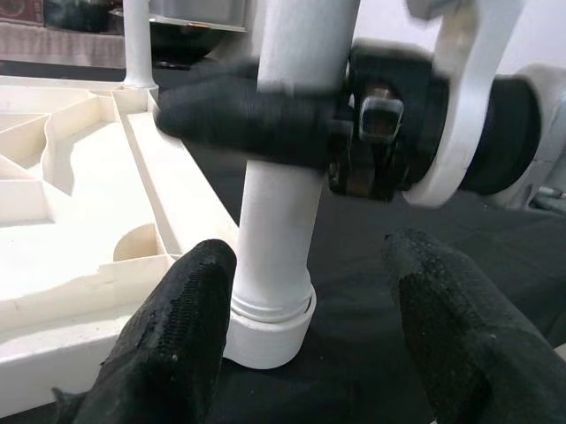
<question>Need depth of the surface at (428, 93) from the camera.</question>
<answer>About 11.5 cm from the camera.</answer>
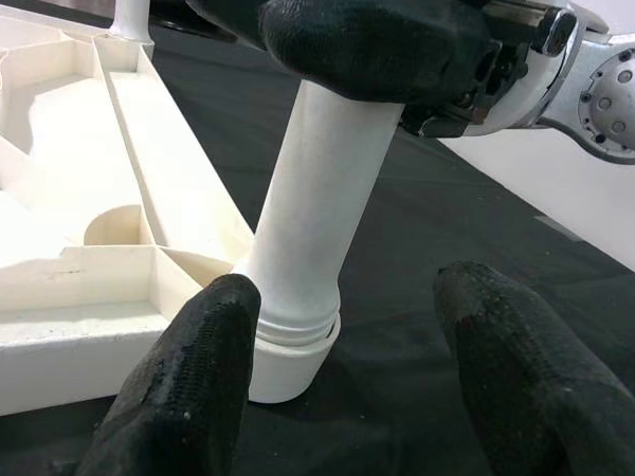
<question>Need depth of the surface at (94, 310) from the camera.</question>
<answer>About 17.7 cm from the camera.</answer>
